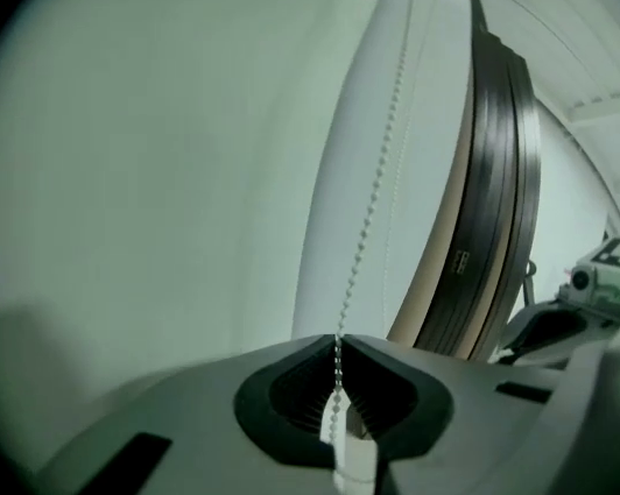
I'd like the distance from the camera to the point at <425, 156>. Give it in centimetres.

It's roughly 24 centimetres from the lens.

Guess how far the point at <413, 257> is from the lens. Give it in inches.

12 inches or so.

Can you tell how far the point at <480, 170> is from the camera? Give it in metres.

I'd say 0.28 metres.

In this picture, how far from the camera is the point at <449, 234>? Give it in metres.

Looks like 0.35 metres.

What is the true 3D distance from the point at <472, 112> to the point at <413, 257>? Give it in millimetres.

Close to 390 millimetres.

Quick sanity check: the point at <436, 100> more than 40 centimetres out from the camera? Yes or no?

no

